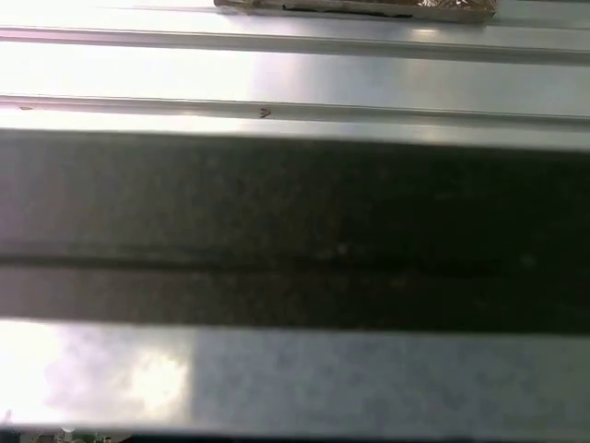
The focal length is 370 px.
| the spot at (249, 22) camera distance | 20.7 centimeters |
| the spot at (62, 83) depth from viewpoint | 20.1 centimeters |
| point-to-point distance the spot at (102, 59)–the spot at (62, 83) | 2.6 centimeters |
